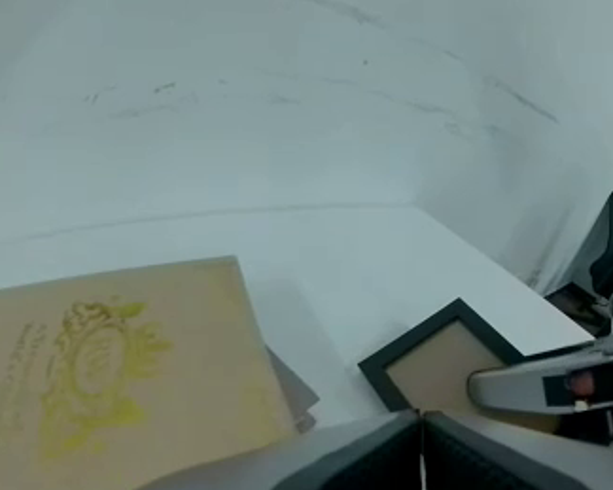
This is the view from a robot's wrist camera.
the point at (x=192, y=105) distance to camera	38 cm
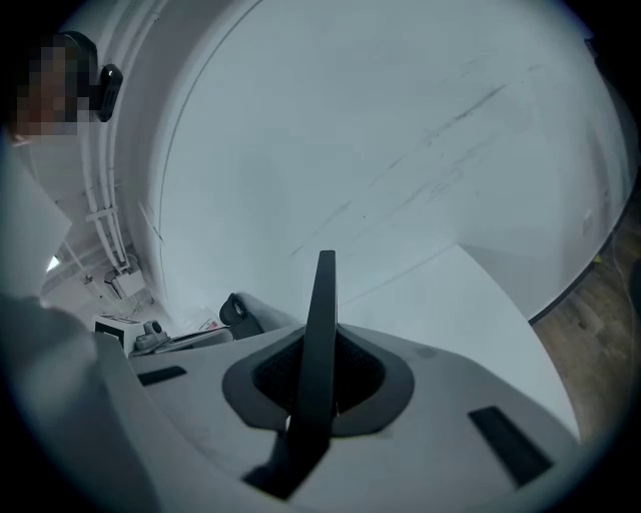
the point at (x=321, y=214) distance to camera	51 cm
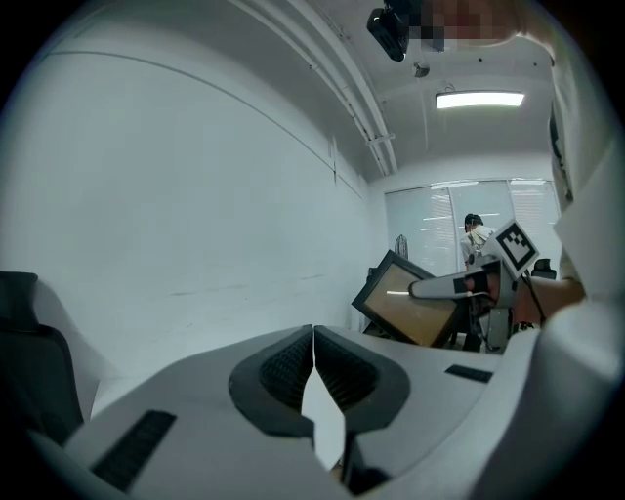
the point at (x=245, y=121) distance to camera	65 cm
